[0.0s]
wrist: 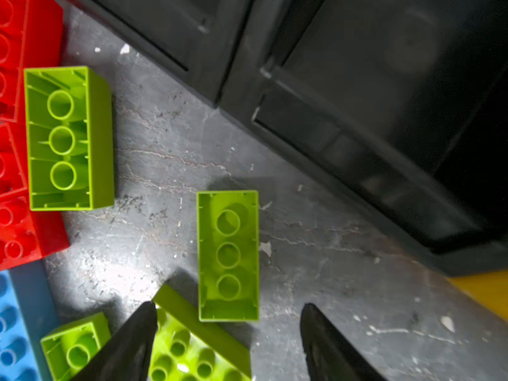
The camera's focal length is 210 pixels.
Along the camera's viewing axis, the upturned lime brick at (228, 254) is 11.2 cm out.
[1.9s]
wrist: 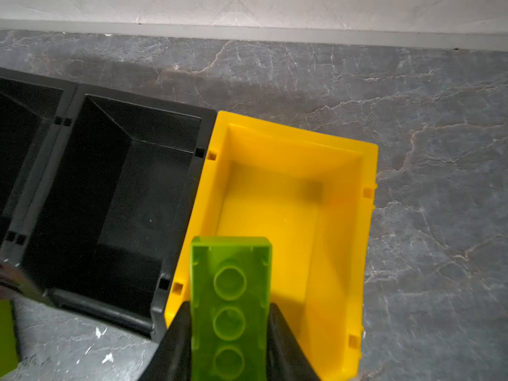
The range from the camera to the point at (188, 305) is 8.5 cm.
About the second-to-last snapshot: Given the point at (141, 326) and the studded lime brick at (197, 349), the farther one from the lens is the studded lime brick at (197, 349).
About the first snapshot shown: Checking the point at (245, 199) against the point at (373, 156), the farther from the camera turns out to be the point at (245, 199).
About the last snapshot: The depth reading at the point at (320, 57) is 26.9 cm.
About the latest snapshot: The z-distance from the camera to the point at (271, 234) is 22.0 cm.
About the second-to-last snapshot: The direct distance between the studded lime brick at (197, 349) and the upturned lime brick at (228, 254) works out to 4.8 cm.
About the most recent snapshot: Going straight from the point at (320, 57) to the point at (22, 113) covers 35.1 cm.
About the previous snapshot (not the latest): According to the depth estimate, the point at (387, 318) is 13.2 cm from the camera.
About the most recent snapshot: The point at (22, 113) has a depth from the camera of 21.0 cm.
